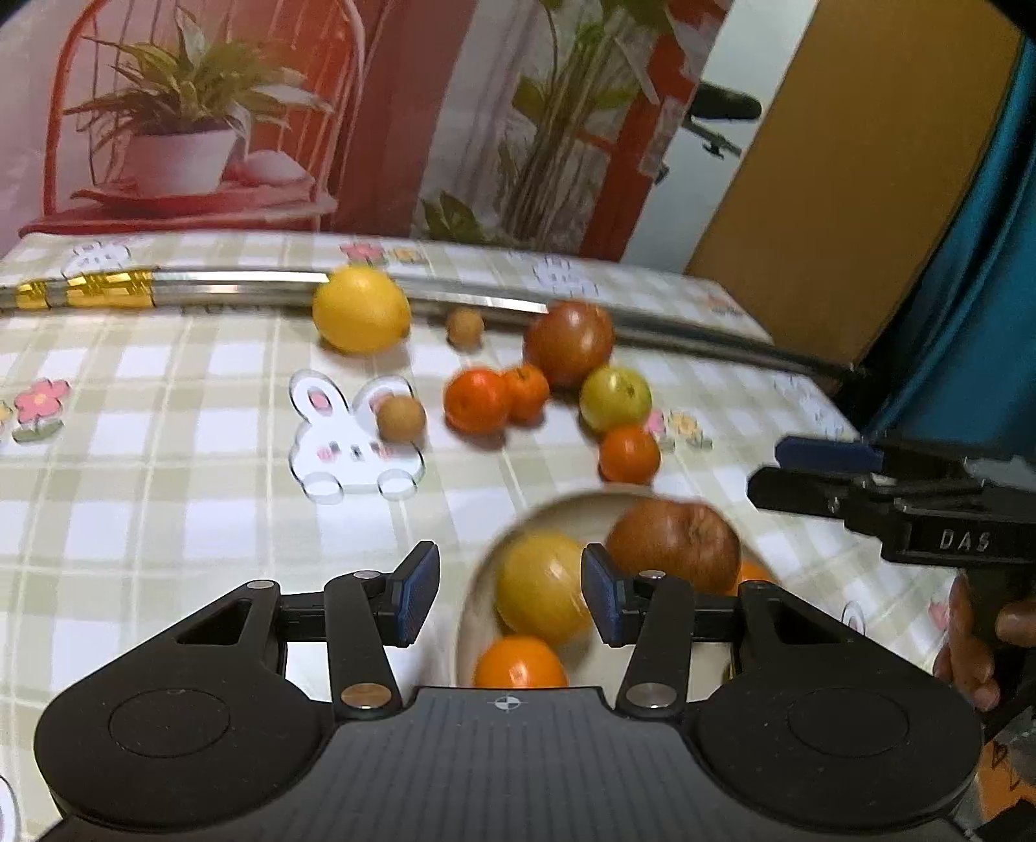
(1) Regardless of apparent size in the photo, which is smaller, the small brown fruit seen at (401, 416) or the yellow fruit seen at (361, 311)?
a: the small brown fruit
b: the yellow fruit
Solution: a
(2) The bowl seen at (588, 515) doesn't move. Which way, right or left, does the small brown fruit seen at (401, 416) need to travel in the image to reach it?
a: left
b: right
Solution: b
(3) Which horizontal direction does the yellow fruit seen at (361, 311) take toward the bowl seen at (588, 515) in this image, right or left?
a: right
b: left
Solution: a
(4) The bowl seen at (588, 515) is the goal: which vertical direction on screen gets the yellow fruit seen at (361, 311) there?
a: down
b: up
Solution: a
